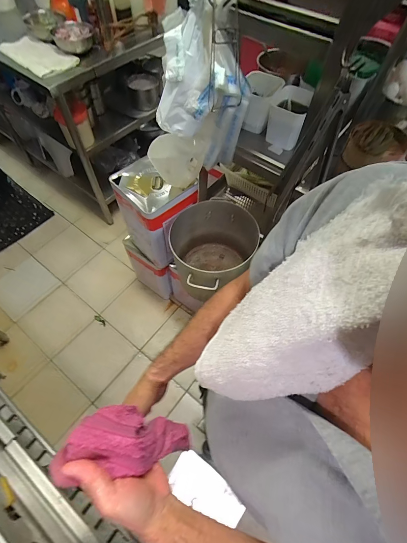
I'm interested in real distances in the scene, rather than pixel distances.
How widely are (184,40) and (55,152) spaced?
1.335 metres

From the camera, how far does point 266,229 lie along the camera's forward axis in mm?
1041

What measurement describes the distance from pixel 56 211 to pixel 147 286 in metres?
0.830

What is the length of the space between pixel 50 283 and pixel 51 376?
543mm

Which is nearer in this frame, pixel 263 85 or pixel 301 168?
pixel 301 168

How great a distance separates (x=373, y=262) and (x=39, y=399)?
1.430m

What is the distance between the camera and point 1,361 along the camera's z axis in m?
1.316

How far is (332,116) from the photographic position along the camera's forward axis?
555mm

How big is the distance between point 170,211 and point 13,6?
1.294m

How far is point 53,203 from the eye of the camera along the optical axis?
1779 millimetres

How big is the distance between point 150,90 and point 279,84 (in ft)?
2.771

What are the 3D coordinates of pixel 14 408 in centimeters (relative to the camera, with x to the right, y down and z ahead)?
(-76.3, 55.3, 110.7)

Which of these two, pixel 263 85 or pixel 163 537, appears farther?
pixel 263 85

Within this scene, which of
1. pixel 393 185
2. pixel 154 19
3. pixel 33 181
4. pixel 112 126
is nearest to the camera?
pixel 393 185

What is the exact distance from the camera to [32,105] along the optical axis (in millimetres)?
1425

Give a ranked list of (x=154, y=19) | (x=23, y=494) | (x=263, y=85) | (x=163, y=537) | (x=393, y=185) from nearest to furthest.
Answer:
(x=393, y=185), (x=163, y=537), (x=23, y=494), (x=263, y=85), (x=154, y=19)

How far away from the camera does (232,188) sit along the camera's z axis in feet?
3.938

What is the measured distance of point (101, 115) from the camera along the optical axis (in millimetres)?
1471

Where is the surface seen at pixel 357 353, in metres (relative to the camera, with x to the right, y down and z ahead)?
(0.091, 0.049, 0.163)

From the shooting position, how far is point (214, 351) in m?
0.279

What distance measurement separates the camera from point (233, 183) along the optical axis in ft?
3.836

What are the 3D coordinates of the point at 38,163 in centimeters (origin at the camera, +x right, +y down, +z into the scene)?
(-111.7, -72.9, 185.7)

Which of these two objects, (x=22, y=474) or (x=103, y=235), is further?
(x=103, y=235)
